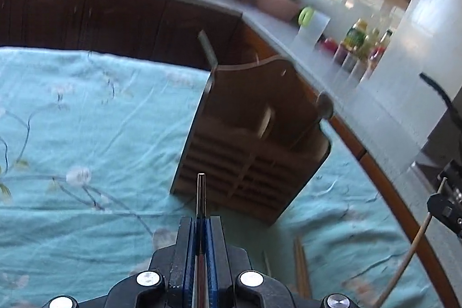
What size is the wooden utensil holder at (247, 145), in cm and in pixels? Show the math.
True size ~ 19.1 cm
Edge pixels: (236, 212), (286, 59)
Size in pixels = sqrt((286 - 236)**2 + (212 - 59)**2) = 161 px
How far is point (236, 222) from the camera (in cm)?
33.9
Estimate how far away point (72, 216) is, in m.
0.270
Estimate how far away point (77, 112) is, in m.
0.395
